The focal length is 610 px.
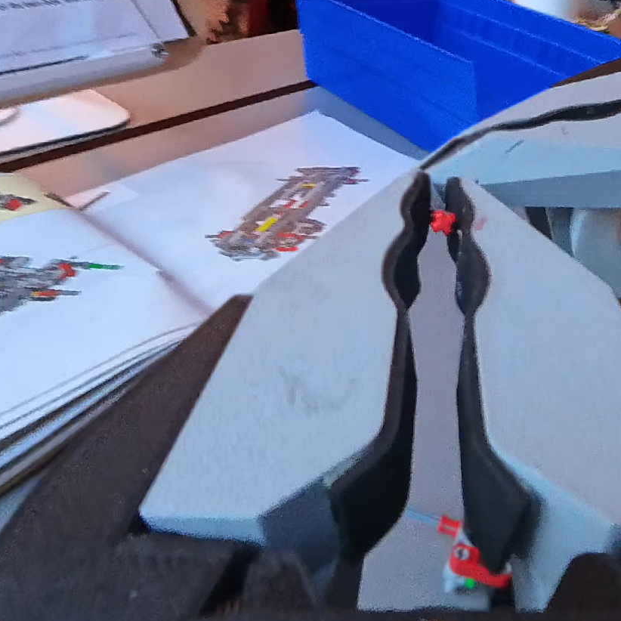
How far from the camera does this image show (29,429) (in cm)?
29.3

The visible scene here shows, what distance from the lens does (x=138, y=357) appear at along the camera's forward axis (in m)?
0.31

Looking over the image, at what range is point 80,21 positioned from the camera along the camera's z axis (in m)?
0.48

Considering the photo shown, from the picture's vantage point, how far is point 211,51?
73.8 cm

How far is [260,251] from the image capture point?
16.25 inches

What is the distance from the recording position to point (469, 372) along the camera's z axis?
0.08 m

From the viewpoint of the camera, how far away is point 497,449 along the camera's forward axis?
71 millimetres

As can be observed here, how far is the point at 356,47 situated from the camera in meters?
0.57
